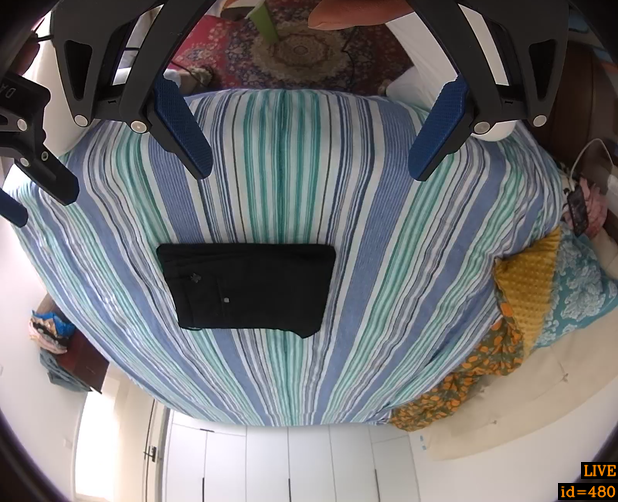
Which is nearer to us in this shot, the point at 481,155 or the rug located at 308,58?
The nearer one is the point at 481,155.
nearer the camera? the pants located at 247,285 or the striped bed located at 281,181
The striped bed is closer to the camera.
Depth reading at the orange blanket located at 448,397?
It's about 81.0 centimetres away.
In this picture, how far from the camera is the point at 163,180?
The depth is 29.0 centimetres.
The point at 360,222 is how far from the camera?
It's 37.0 centimetres away.
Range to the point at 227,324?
About 45.2 centimetres from the camera.
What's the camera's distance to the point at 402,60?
Close to 55.0 centimetres.
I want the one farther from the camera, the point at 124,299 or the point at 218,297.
the point at 124,299
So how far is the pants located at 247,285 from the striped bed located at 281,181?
That's roughly 19.2 centimetres.
